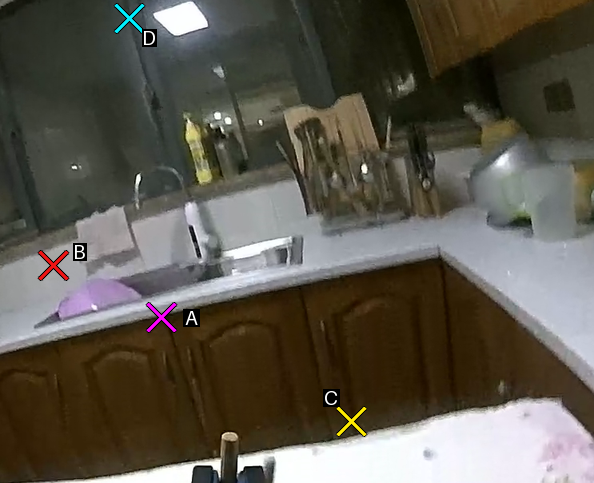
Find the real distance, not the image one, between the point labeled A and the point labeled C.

1.9 ft

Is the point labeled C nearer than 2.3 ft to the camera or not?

No

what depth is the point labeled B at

5.8 ft

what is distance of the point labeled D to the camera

5.9 ft

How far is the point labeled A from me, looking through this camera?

4.0 ft

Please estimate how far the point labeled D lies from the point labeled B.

3.5 ft

